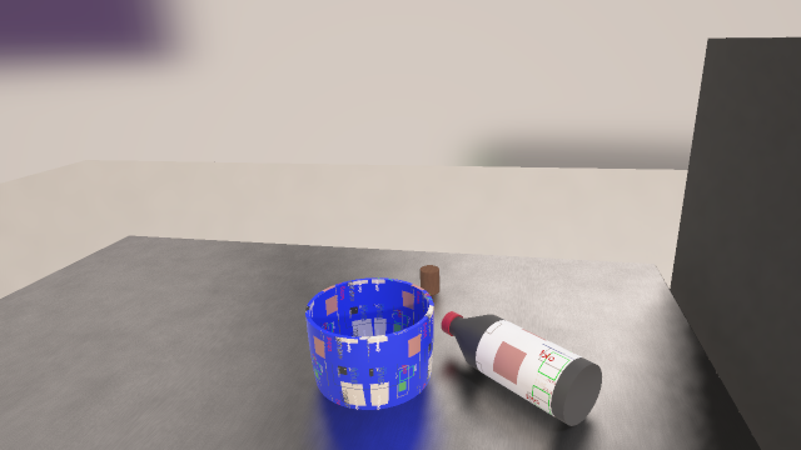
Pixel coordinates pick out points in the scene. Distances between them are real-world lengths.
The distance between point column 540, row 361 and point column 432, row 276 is 12 inches.
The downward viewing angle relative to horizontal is 19 deg.
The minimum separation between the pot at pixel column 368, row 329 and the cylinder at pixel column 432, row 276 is 6 inches.
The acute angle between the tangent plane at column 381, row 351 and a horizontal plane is 89 deg.
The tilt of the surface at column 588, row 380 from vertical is 0 deg.
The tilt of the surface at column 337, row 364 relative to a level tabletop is 88 deg.
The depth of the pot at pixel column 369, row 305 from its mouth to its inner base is 3 inches.
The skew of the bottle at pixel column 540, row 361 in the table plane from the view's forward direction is 38 deg.
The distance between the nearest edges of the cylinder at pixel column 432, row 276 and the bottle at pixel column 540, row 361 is 5 inches.
